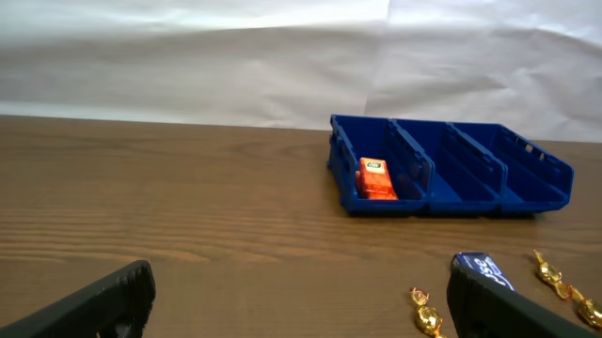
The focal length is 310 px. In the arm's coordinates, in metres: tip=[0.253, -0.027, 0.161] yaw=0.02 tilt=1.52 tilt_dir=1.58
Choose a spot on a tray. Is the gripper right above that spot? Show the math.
Tray: pixel (462, 203)
Going straight down, the gripper lands: below the picture
Offset right in the picture ≈ 0.212 m
Offset up in the picture ≈ 0.264 m
Picture right, in the arm's axes = (cos(yaw), sin(yaw)) = (cos(0.02), sin(0.02)) = (1.000, 0.020)
Picture up, in the arm's axes = (-sin(yaw), cos(yaw)) = (-0.020, 1.000)
Move = offset right · picture right + offset up · picture up = 0.212 · (1.000, 0.020) + 0.264 · (-0.020, 1.000) = (0.207, 0.268) m
Goal = tip + move = (0.253, -0.027) + (0.207, 0.268) = (0.460, 0.241) m
Length of the move = √(0.207² + 0.268²) = 0.339 m
Lined up (within 0.02 m)? 0.339 ≥ 0.02, so no
